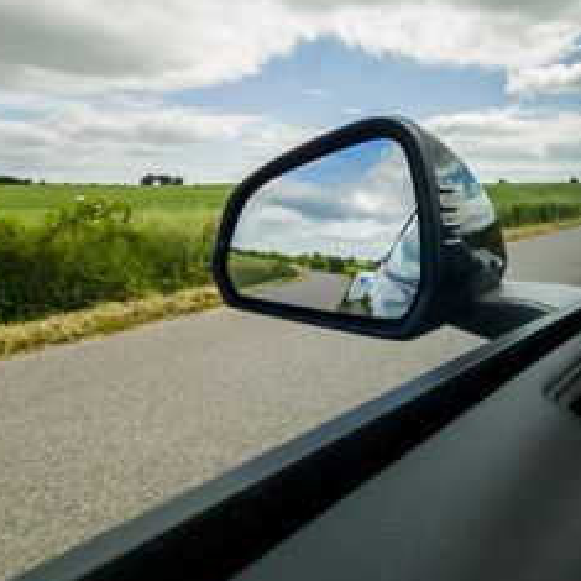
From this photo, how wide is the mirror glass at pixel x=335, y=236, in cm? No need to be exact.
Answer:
15cm.
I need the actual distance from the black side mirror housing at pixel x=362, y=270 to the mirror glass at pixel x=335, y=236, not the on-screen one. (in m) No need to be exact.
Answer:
0.05m.
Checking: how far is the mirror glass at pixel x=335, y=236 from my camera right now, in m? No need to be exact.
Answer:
0.54m.
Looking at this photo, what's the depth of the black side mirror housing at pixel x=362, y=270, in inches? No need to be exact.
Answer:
20in.
